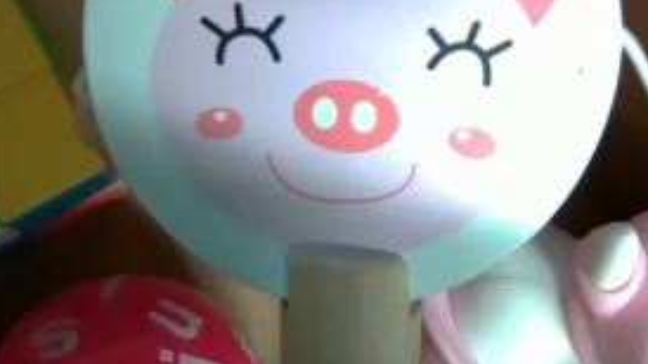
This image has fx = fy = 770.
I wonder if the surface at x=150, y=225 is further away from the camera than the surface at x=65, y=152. Yes
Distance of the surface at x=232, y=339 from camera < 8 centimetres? No
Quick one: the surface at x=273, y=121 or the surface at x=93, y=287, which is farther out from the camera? The surface at x=93, y=287
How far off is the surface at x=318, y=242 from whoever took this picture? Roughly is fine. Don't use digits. Eight centimetres
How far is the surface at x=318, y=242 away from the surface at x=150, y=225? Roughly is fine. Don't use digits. Fourteen centimetres
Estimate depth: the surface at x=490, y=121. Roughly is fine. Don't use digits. Seven centimetres
